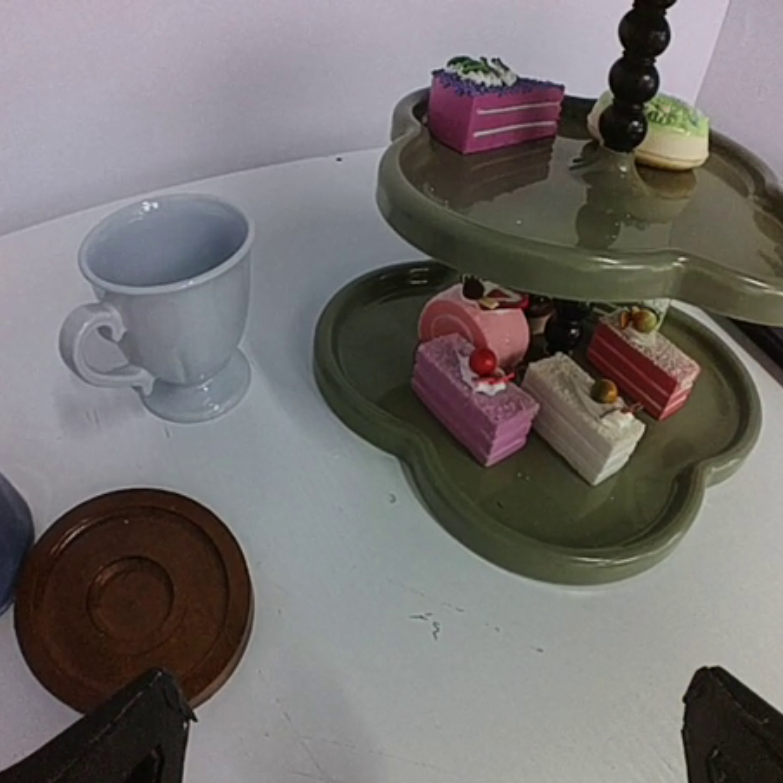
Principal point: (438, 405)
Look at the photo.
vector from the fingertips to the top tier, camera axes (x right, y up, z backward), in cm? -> (4.7, 12.7, -12.9)
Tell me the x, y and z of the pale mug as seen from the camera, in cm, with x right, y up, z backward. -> (-14.4, 7.7, -28.2)
